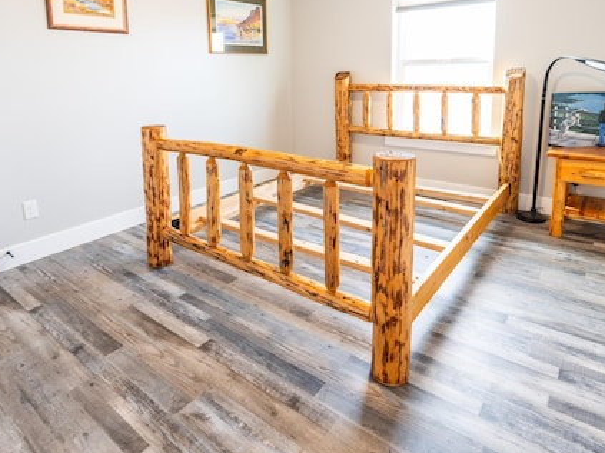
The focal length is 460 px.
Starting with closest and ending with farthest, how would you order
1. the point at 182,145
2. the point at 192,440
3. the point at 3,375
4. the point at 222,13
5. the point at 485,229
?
the point at 192,440 → the point at 3,375 → the point at 182,145 → the point at 485,229 → the point at 222,13

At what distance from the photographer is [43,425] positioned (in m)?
1.61

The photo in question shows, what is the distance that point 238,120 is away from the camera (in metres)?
4.30

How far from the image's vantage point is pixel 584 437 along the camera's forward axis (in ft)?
5.03

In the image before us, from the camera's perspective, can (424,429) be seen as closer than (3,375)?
Yes

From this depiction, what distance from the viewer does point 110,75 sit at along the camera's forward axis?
3.20 metres

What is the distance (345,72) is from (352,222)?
79.4 inches

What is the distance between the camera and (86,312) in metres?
2.32

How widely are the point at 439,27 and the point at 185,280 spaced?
3043 millimetres

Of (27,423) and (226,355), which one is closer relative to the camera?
(27,423)

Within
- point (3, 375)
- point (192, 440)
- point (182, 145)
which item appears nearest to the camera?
point (192, 440)

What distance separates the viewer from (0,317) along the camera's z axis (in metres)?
2.29

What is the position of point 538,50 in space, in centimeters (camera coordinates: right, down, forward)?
(177, -132, 341)

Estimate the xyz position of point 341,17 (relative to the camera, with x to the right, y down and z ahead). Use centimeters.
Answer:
(37, -202, 435)

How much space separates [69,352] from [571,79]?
3629 mm

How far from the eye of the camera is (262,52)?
441 centimetres

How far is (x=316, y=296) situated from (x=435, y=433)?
69 centimetres

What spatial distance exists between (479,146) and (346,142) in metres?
1.24

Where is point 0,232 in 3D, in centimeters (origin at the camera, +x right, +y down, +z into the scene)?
(-185, 3, 281)

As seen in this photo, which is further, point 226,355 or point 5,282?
point 5,282

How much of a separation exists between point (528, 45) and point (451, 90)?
639mm

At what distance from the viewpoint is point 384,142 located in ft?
14.5

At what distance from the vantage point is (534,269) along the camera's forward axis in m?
2.72
